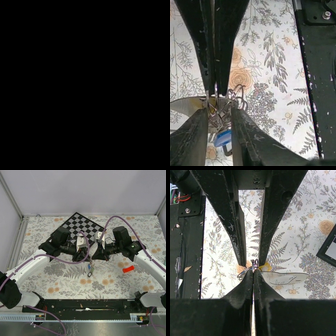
Input: Report the depth value at pixel (220, 49). Report lengths in cm. Round it. Tell me briefly.
Output: Around 12 centimetres.
Input: Calculate the distance from pixel (207, 33) to pixel (290, 30). Report lengths in cm. Round it. Answer in a sentence.
Output: I'd say 35 centimetres.
Input: Could you estimate how far pixel (226, 160) is from the camera (cm)? Round it. Tell me briefly.
Output: Somewhere near 35 centimetres.
Input: Which sits in front relative to the camera, pixel (292, 69) or pixel (207, 33)? Answer in a sentence.
Output: It's pixel (207, 33).
